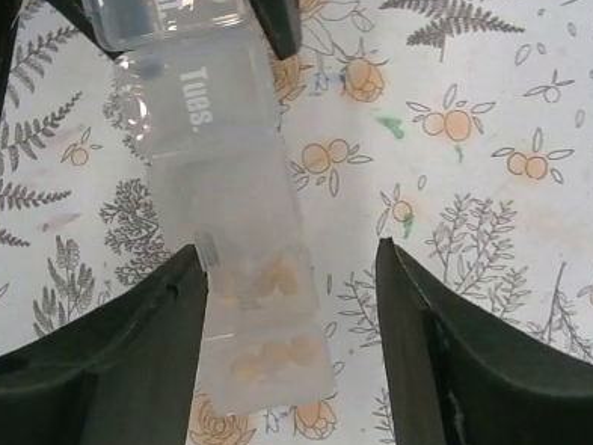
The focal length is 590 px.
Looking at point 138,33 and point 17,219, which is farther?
point 17,219

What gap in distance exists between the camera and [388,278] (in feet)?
0.45

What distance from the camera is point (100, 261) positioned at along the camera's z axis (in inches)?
9.95

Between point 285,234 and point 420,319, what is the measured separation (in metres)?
0.07

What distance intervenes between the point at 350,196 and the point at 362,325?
0.05 meters

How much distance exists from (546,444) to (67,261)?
23.4cm

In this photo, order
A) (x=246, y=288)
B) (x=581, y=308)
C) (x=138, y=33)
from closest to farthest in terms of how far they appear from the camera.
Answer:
(x=138, y=33), (x=246, y=288), (x=581, y=308)

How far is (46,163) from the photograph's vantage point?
0.25 meters

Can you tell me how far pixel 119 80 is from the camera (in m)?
0.15

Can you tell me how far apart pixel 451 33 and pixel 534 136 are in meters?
0.06

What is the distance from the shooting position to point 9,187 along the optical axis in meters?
0.26

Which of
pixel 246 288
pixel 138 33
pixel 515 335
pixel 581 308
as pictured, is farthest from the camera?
pixel 581 308

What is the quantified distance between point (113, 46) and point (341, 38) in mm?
126

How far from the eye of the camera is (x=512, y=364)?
77mm

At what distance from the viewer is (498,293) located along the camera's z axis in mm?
244

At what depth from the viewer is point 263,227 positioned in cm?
16.3

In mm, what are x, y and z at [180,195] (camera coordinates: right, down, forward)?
(-32, -8, 161)

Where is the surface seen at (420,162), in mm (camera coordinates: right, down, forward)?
(52, -25, 246)

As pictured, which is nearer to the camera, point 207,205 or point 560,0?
point 207,205

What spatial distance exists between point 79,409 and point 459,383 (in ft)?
0.15

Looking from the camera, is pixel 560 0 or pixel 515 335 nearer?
pixel 515 335

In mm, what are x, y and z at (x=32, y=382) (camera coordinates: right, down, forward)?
(-29, 18, 67)

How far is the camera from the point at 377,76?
24.8cm
